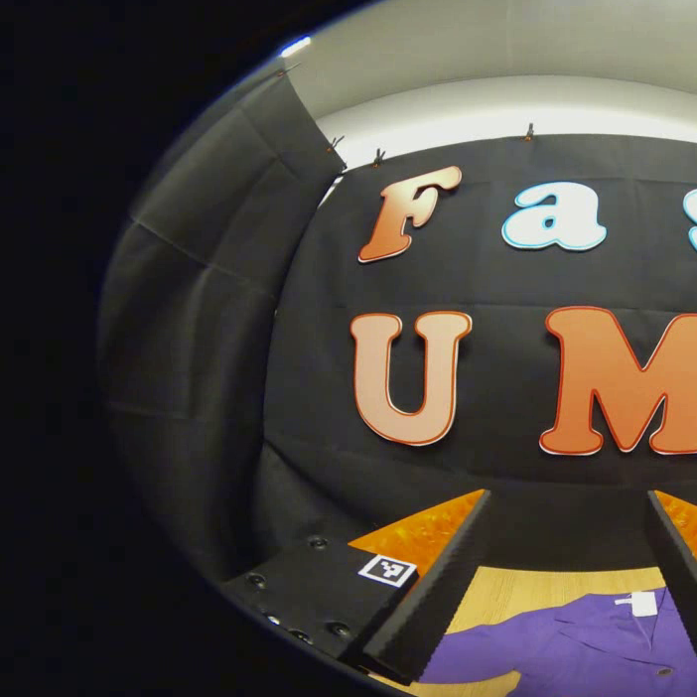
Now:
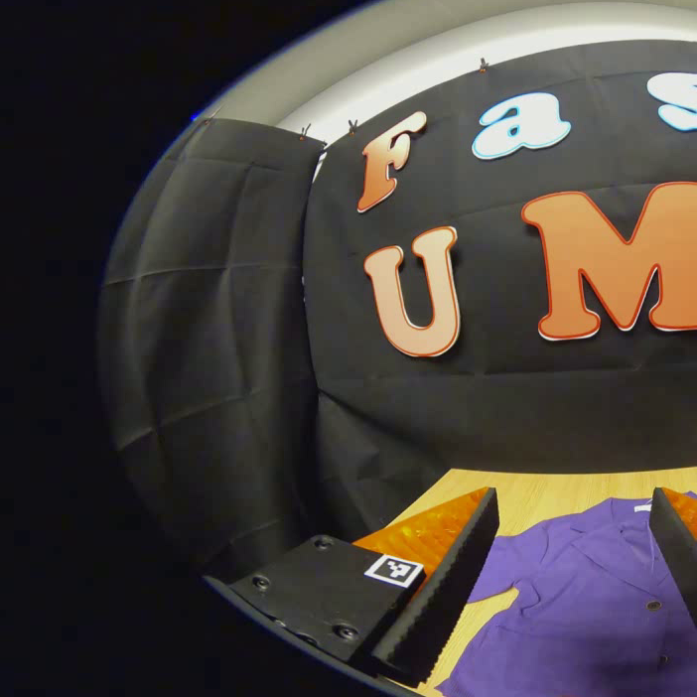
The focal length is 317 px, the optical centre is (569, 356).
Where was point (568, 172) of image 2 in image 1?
[596, 282]
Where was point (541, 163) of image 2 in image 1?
[571, 266]
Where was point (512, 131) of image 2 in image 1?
[547, 222]
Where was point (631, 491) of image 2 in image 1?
[606, 588]
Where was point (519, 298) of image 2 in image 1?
[523, 405]
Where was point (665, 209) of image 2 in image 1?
[681, 340]
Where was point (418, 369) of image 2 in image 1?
[389, 453]
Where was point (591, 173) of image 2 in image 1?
[617, 289]
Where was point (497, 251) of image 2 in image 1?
[509, 352]
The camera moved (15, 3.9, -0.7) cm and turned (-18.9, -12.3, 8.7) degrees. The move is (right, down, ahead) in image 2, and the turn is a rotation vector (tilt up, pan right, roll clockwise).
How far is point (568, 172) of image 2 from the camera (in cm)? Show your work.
Match in image 1: (596, 282)
Lens distortion: too large to triangulate
Estimated depth ≈ 55.8 cm
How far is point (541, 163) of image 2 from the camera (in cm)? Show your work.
Match in image 1: (571, 266)
Lens distortion: too large to triangulate
Estimated depth ≈ 56.7 cm
